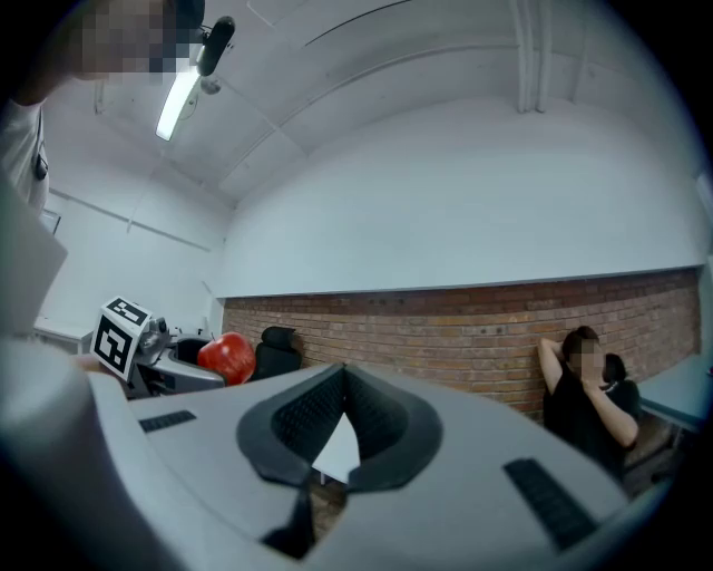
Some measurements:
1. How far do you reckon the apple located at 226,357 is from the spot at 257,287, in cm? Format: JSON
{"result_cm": 146.7}
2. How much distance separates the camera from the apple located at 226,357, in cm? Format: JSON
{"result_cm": 17.1}
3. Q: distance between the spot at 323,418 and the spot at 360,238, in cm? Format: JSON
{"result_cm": 100.3}
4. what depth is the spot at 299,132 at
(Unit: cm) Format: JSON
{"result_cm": 133.8}
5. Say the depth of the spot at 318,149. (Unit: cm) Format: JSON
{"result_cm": 150.3}
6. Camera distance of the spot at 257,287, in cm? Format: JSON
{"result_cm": 143.7}
